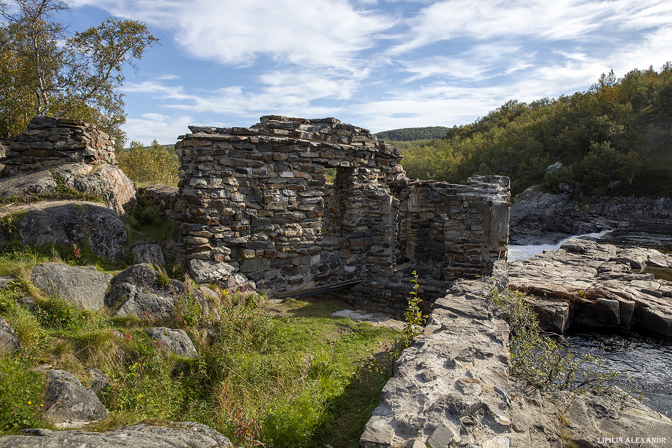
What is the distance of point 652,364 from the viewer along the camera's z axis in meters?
6.29

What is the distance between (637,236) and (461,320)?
22110 millimetres

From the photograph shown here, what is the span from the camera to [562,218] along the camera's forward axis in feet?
83.7

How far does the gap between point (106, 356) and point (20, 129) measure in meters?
10.8

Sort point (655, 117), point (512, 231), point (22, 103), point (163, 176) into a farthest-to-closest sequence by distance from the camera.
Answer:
point (655, 117) → point (512, 231) → point (163, 176) → point (22, 103)

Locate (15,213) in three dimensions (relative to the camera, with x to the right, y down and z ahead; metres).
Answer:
(-4.82, -0.16, 5.18)

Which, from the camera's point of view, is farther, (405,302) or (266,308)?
(405,302)

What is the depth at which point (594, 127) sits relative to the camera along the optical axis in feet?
105

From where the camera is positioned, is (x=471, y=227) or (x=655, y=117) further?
(x=655, y=117)

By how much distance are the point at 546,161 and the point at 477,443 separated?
36.9 metres

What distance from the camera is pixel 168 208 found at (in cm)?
771

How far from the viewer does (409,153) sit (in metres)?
50.2

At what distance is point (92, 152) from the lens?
711 cm

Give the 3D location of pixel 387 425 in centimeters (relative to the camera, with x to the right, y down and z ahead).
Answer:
(40, 155, 265)

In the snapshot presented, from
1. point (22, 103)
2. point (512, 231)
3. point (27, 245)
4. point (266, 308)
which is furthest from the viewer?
point (512, 231)

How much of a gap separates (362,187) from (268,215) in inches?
103

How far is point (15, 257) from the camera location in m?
4.67

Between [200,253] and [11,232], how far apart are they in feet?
8.63

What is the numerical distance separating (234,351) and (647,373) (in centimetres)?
689

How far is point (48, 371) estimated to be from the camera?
2.76m

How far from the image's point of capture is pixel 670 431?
335cm

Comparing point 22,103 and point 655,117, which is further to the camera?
point 655,117

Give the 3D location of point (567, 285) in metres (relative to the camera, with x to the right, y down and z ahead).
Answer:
(5.97, 1.59, 8.86)
